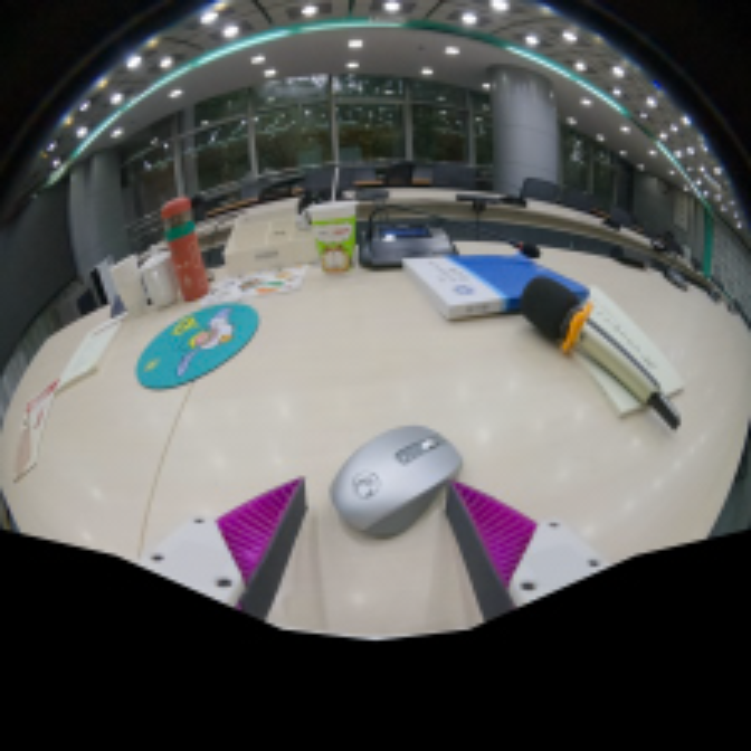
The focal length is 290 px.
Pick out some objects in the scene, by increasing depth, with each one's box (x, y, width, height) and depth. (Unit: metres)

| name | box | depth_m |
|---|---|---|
| silver computer mouse | [332, 426, 131, 110] | 0.175 |
| microphone | [520, 278, 161, 151] | 0.305 |
| teal round mouse pad | [137, 305, 121, 84] | 0.366 |
| red bottle | [161, 198, 47, 104] | 0.412 |
| blue and white book | [402, 255, 188, 64] | 0.418 |
| green snack cup | [308, 201, 47, 71] | 0.446 |
| white mug | [141, 251, 37, 57] | 0.458 |
| black electronic device | [359, 205, 100, 63] | 0.547 |
| beige box | [225, 215, 94, 60] | 0.582 |
| black electronic device | [456, 194, 47, 17] | 1.455 |

